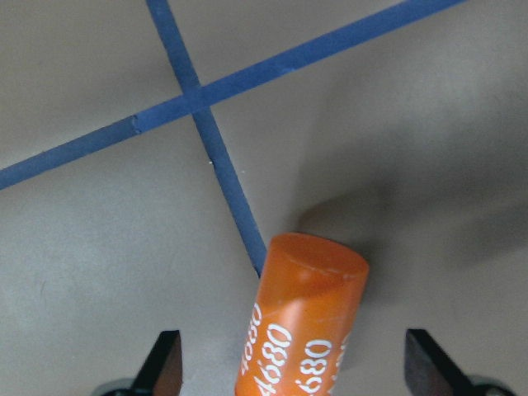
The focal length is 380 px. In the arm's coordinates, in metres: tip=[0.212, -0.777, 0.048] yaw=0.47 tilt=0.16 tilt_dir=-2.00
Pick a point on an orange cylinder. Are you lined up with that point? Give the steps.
Orange cylinder: pixel (314, 278)
Where the gripper would land: (295, 334)
Gap right in the picture ≈ 0.008 m
Gap up in the picture ≈ 0.025 m
Picture right, in the arm's axes = (cos(yaw), sin(yaw)) = (cos(0.47), sin(0.47)) = (0.892, 0.453)
Picture up, in the arm's axes = (-sin(yaw), cos(yaw)) = (-0.453, 0.892)
Move = gap right × picture right + gap up × picture up = 0.008 × (0.892, 0.453) + 0.025 × (-0.453, 0.892) = (-0.004, 0.026) m
Target = tip + move = (0.212, -0.777) + (-0.004, 0.026) = (0.208, -0.751) m
Distance to move = √((-0.004)² + 0.026²) = 0.026 m
Lined up (within 0.02 m)? 0.026 ≥ 0.02, so no
